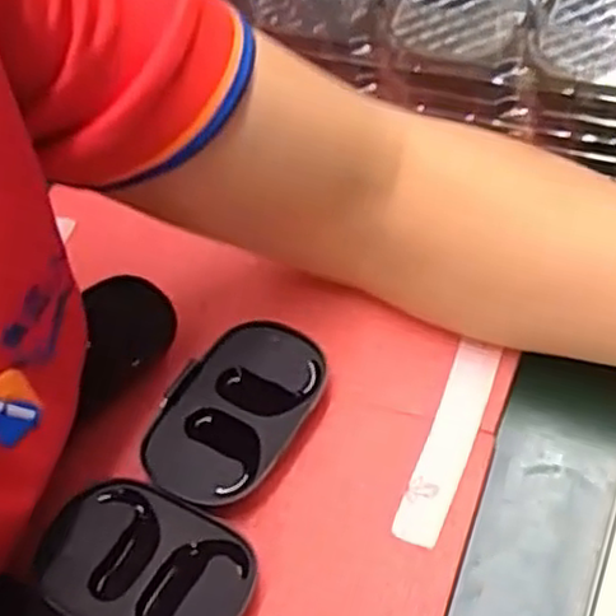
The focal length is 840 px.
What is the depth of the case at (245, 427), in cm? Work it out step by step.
Edges: (293, 329), (176, 499)
True size ≈ 9.0 cm
Size in the image = √((293 − 176)² + (499 − 329)²) = 206 px
Distance = focal length × true size ÷ size in the image = 840 × 9.0 ÷ 206 = 36.7 cm
